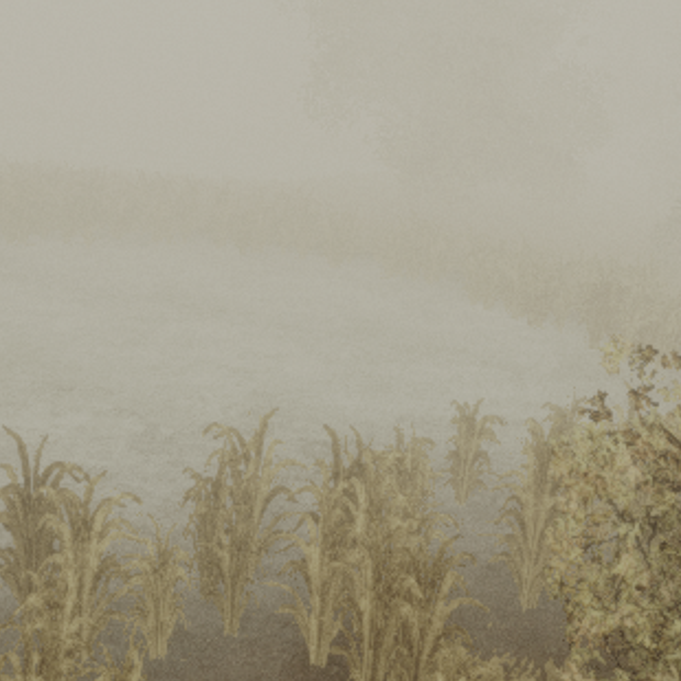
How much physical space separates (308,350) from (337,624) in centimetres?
909

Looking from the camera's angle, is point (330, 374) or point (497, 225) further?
point (497, 225)

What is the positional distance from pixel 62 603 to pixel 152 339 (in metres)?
9.38

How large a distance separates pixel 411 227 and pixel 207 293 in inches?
249

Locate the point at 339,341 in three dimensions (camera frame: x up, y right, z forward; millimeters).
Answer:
(50, 61, 15736)

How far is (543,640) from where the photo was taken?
7.28m

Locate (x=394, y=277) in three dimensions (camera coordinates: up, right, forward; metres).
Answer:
(2.00, 1.73, 21.46)

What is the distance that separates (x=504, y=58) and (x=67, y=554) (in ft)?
96.1

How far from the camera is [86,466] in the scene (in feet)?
33.5

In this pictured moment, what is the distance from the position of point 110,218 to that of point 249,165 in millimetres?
28950

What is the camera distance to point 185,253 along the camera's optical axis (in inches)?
873

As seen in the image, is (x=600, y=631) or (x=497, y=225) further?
(x=497, y=225)

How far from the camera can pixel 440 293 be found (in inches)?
795

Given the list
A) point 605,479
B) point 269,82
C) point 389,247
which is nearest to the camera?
point 605,479

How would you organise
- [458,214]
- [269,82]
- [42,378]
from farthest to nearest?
[269,82]
[458,214]
[42,378]

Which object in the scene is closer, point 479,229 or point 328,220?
point 328,220

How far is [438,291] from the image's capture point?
803 inches

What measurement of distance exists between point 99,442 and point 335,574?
5.47 m

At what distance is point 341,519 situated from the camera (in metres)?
7.40

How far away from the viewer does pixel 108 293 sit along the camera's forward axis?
1779cm

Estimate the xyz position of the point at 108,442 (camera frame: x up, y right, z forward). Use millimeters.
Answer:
(-1372, -3203, 10887)

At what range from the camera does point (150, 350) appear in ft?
47.5
